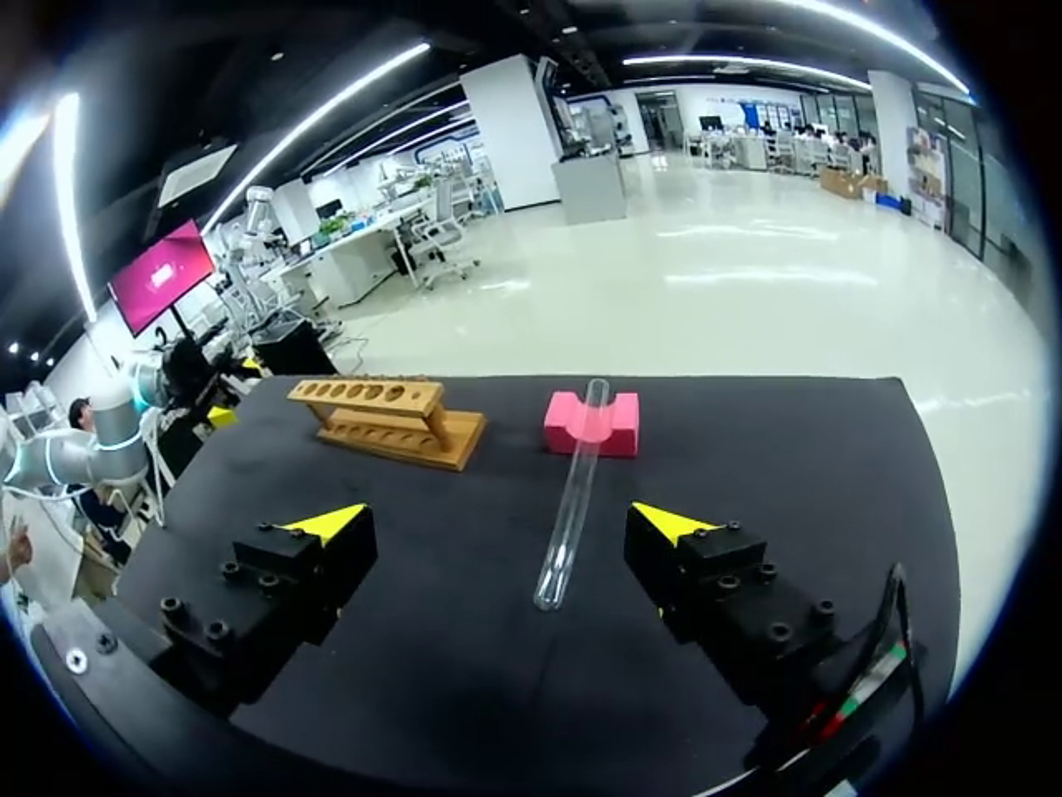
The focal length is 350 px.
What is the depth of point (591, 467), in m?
0.286
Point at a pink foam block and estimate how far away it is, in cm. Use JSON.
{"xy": [609, 424], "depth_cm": 29.3}
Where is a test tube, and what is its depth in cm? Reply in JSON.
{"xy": [569, 522], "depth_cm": 25.8}
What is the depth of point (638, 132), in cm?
474.6
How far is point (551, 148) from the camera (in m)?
4.026
